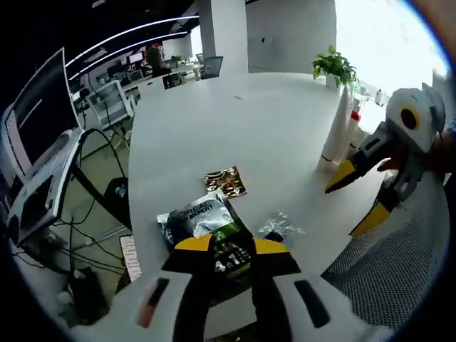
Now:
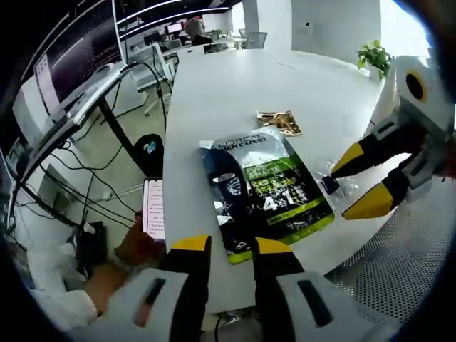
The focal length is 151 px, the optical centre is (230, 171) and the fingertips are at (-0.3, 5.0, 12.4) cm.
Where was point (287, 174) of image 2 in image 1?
[231, 239]
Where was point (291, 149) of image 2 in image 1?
[234, 214]
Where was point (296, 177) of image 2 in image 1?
[240, 241]
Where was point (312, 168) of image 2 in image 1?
[255, 228]
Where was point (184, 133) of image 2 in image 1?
[143, 206]
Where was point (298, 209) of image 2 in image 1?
[244, 267]
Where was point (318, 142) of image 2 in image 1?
[263, 198]
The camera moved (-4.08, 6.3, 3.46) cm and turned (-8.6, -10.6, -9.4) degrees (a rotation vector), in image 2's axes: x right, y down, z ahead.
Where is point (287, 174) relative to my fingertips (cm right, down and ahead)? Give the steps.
In image 1: (231, 239)
Lens distortion: too large to triangulate
Depth by eye ≈ 17.0 cm
Right of the camera ≈ 6.8 cm
Down from the camera ≈ 0.4 cm
Offset = (right, down, depth) − fingertips = (6.8, 0.4, 17.0) − (-0.3, 5.0, 12.4) = (7.1, -4.6, 4.6) cm
Between the fingers? no
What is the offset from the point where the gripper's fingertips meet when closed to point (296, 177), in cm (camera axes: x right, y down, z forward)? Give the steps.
In image 1: (240, 241)
Lens distortion: too large to triangulate
Depth by eye ≈ 16.6 cm
Right of the camera ≈ 7.8 cm
Down from the camera ≈ 0.8 cm
Offset = (right, down, depth) − fingertips = (7.8, 0.8, 16.6) − (-0.3, 5.0, 12.4) = (8.1, -4.2, 4.2) cm
Between the fingers? no
